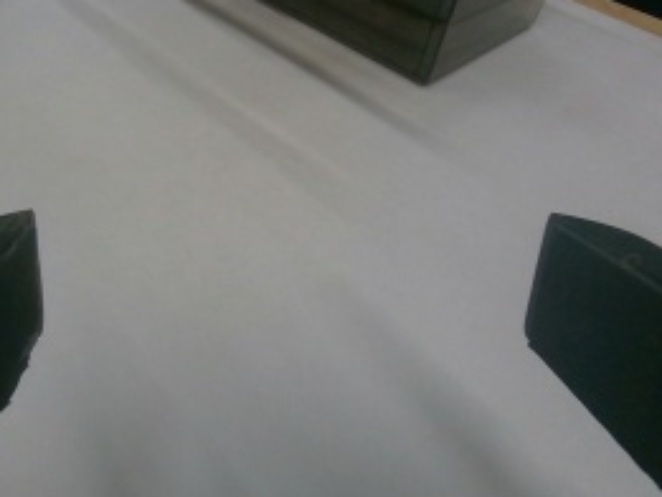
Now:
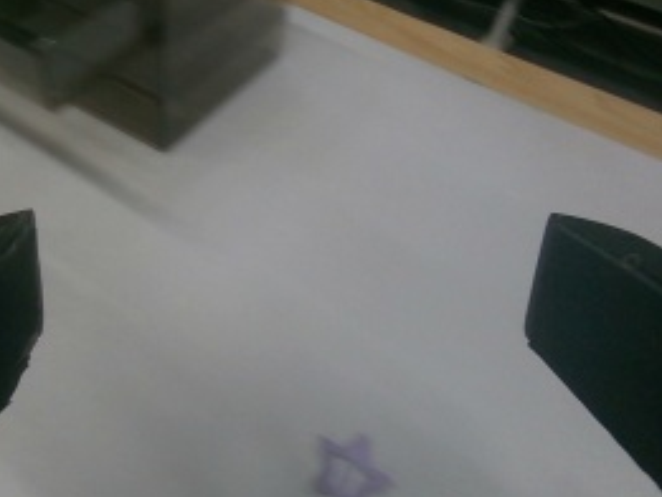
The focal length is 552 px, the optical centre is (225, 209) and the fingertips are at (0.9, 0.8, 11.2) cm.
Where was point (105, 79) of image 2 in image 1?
[377, 3]
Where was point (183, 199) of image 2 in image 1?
[450, 130]
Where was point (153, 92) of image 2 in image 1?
[432, 15]
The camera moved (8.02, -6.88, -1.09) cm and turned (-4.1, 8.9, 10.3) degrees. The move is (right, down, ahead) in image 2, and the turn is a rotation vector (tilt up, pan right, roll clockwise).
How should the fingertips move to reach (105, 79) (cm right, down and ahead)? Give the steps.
Match in image 1: (377, 3)
Lens distortion: small
Without the rotation = (377, 3) rotated by (4.1, -8.9, -10.3) degrees = (249, -54)
Parallax in x = 249 - 105 = 144 px
Pixels from centre = 249 - 225 = 24 px
Depth = (focal length · move right - pixels from centre · move ahead) / parallax = (552 · 8.02 - 24 · (-1.09)) / 144 = (4427.04 - (-26.16)) / 144 = 4453.2 / 144 = 30.9 cm
Right of the camera = (x - centre x) · depth / focal length = (105 - 225) · 30.9 / 552 = -6.7 cm
Down from the camera = (y - centre y) · depth / focal length = (79 - 209) · 30.9 / 552 = -7.3 cm
Offset = (right, down, depth) - fingertips = (-6.7, -7.3, 30.9) - (0.9, 0.8, 11.2) = (-7.6, -8.1, 19.7) cm
Between the fingers? no
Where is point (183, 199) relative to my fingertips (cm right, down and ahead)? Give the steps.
Match in image 1: (450, 130)
Lens distortion: small
Without the rotation = (450, 130) rotated by (4.1, -8.9, -10.3) degrees = (338, 64)
Parallax in x = 338 - 183 = 155 px
Pixels from centre = 338 - 225 = 113 px
Depth = (focal length · move right - pixels from centre · move ahead) / parallax = (552 · 8.02 - 113 · (-1.09)) / 155 = (4427.04 - (-123.17)) / 155 = 4550.21 / 155 = 29.4 cm
Right of the camera = (x - centre x) · depth / focal length = (183 - 225) · 29.4 / 552 = -2.2 cm
Down from the camera = (y - centre y) · depth / focal length = (199 - 209) · 29.4 / 552 = -0.5 cm
Offset = (right, down, depth) - fingertips = (-2.2, -0.5, 29.4) - (0.9, 0.8, 11.2) = (-3.1, -1.3, 18.2) cm
Between the fingers? no
